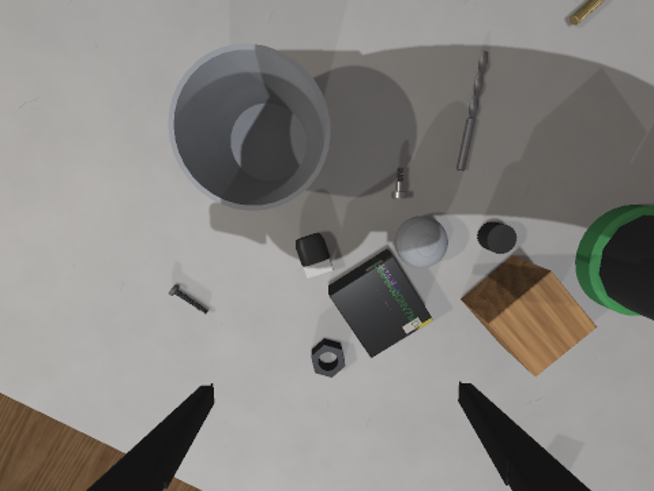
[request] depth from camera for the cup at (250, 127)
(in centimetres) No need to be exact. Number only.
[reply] 29
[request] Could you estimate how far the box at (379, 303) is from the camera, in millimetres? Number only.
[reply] 285
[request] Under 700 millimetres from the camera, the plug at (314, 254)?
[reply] yes
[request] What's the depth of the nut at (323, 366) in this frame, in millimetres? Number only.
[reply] 316
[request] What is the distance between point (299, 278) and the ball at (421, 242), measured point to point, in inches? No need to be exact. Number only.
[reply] 4
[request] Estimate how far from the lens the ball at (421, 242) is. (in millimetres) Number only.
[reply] 267
